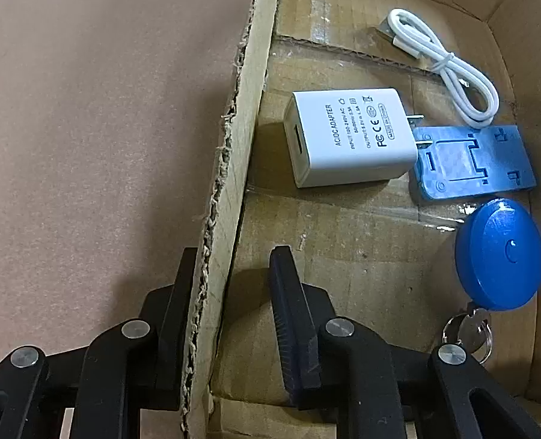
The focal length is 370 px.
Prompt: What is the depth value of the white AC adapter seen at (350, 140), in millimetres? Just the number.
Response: 132

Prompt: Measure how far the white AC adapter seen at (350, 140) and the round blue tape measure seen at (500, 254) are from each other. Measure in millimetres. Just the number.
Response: 83

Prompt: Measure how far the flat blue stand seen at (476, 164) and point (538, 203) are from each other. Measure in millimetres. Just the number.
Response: 49

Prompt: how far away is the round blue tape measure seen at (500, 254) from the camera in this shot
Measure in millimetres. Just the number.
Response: 136

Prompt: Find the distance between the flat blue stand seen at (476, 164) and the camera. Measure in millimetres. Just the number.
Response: 161

